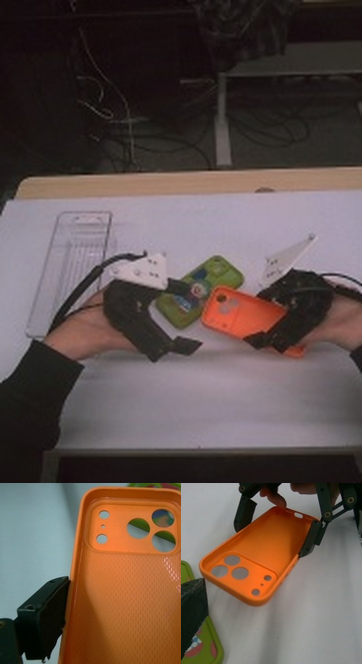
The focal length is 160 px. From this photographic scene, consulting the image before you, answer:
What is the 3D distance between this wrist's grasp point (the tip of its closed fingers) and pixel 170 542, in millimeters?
96

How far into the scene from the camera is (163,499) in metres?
0.099

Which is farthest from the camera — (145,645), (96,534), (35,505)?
(35,505)

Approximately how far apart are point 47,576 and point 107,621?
113 millimetres

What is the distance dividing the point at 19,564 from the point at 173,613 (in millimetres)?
168

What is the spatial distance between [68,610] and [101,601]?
0.017m

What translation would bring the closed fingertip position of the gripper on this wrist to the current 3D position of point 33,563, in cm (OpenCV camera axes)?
(-8.7, -1.8, 8.1)

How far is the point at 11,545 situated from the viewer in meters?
0.205

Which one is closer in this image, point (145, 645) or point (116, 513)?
point (145, 645)

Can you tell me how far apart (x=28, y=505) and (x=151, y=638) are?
8.59 inches

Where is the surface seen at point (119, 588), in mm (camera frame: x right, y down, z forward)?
(16, 8, 89)

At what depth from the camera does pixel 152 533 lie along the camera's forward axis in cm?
9.7

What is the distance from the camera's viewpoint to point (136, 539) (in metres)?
0.097

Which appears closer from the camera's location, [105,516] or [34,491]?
[105,516]

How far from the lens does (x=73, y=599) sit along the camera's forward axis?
0.090 metres

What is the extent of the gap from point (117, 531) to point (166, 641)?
0.068 meters

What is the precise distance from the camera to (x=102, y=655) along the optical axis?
80mm

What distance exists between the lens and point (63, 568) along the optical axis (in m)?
0.182

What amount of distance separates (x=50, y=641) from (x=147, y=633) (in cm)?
4.6

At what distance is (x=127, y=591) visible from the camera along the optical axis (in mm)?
88

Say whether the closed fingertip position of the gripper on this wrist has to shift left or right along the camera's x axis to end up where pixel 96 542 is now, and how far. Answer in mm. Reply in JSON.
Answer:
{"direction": "left", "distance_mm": 22}

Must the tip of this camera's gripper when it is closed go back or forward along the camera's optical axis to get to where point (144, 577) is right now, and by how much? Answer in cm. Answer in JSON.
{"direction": "back", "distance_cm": 2.1}

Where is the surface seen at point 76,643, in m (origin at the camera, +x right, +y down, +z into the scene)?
(-0.007, 0.035, 0.083)

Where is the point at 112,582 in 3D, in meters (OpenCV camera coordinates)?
(0.012, 0.005, 0.091)

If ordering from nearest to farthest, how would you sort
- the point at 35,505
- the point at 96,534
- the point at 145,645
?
1. the point at 145,645
2. the point at 96,534
3. the point at 35,505

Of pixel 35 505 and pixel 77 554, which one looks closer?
pixel 77 554

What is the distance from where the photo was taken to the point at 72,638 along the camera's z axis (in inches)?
3.33
